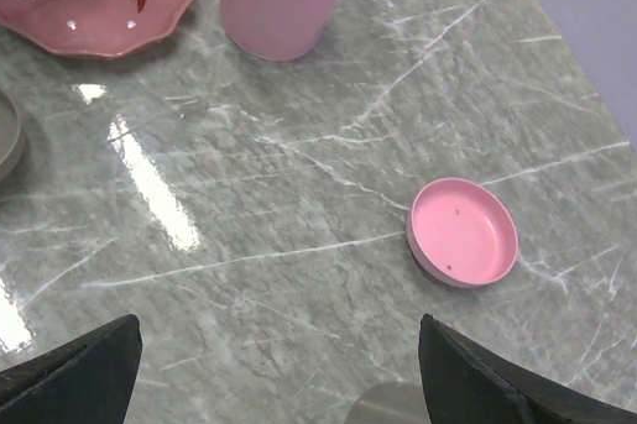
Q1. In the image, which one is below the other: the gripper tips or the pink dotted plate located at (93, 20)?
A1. The gripper tips.

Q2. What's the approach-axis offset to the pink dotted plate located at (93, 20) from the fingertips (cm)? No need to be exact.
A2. 36 centimeters.

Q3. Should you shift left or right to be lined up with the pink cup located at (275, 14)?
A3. Left.

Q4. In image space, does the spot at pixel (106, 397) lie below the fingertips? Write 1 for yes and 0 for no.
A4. 1.

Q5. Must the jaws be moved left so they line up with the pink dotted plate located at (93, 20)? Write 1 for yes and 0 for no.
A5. 1

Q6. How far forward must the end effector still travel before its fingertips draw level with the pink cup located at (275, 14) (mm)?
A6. 346 millimeters.

